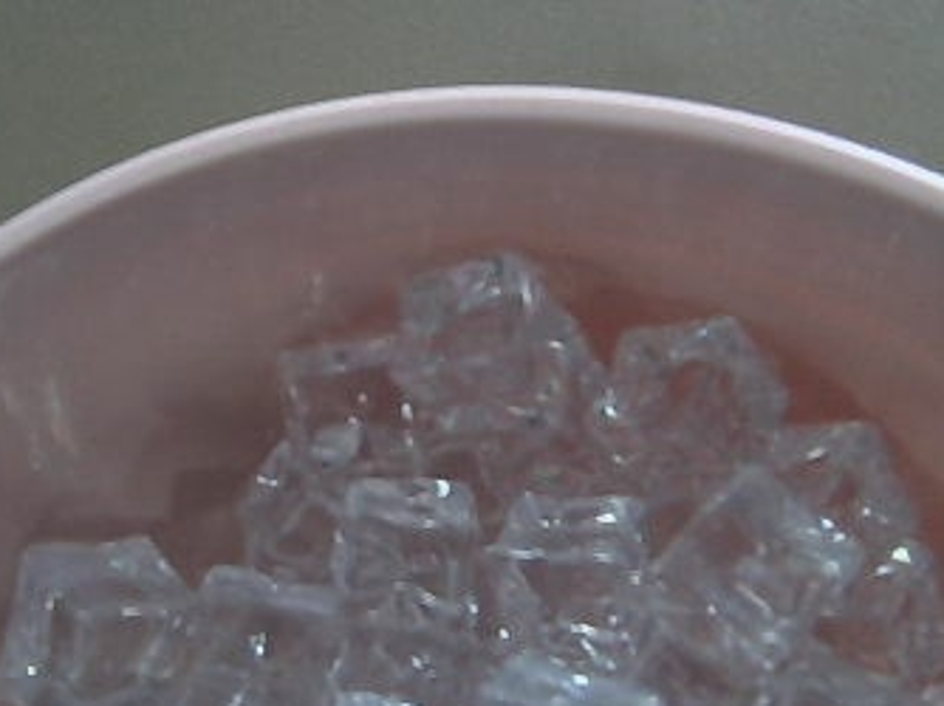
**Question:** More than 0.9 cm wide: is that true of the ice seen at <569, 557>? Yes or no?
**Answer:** Yes.

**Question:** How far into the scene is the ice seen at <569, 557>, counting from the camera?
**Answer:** Around 0.183 m.

